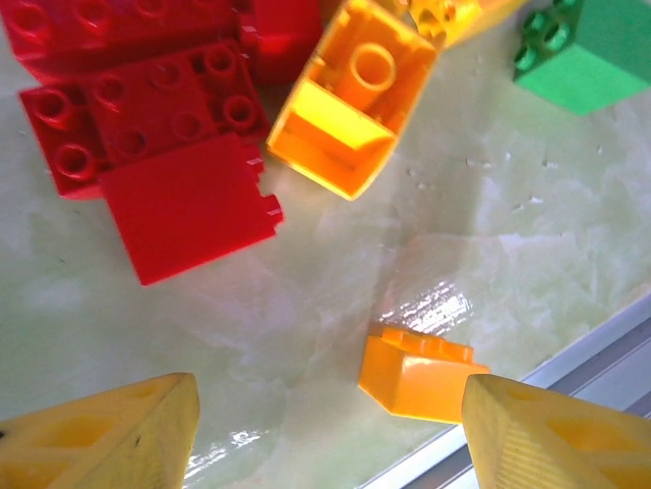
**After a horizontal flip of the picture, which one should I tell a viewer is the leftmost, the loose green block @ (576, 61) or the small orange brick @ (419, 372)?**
the loose green block

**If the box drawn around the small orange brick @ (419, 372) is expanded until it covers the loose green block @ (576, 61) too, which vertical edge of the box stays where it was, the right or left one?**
left

